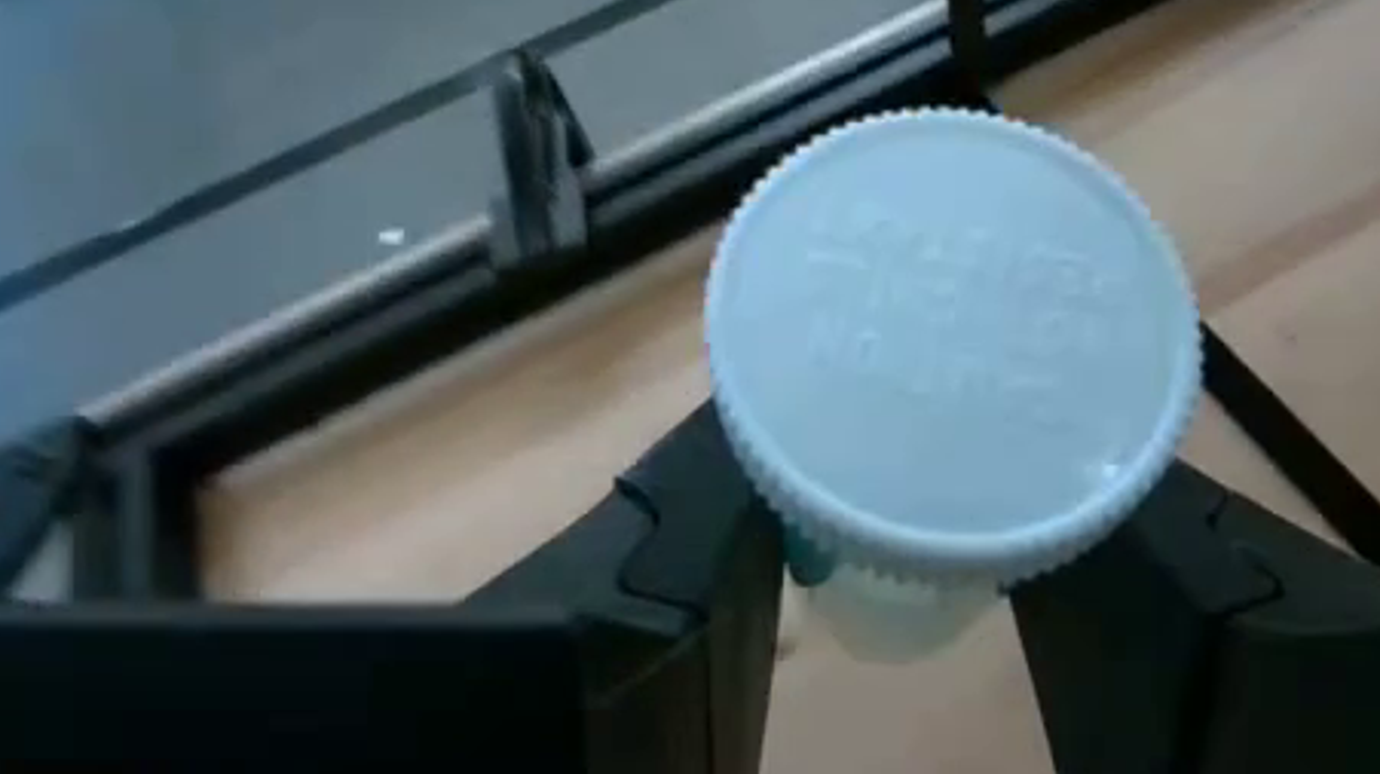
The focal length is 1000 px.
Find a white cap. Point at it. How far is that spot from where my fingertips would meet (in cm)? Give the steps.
Where the fingertips would meet: at (906, 413), depth: about 11.0 cm
White cap: at (953, 325), depth: about 6.5 cm
Ahead = object depth - fingertip depth = 6.5 - 11.0 = -4.5 cm
Right of the fingertips: about -0.1 cm
Down from the fingertips: about -1.3 cm
Distance = sqrt(ahead^2 + right^2 + down^2) = sqrt((-4.5)^2 + (-0.1)^2 + (-1.3)^2) = 4.7 cm
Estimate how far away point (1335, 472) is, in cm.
20.5
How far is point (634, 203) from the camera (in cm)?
26.8
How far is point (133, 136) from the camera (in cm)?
180.7
